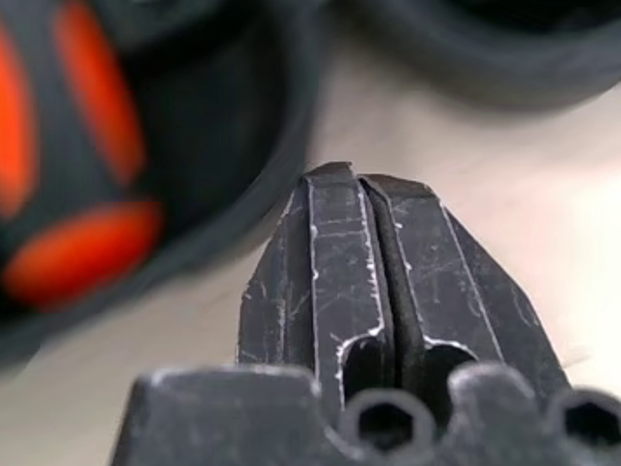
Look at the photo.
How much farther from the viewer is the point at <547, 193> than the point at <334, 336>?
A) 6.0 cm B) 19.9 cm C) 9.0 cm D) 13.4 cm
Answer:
A
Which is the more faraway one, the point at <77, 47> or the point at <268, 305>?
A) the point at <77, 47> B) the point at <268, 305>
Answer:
A
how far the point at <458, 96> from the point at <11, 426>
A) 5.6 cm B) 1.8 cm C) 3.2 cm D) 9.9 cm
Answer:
D
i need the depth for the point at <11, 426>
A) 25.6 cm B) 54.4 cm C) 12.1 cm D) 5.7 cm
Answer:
C
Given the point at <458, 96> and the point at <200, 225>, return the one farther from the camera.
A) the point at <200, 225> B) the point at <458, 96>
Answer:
B
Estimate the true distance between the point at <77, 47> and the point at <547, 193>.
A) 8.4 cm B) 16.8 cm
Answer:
A
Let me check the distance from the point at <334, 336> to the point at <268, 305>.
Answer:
0.9 cm
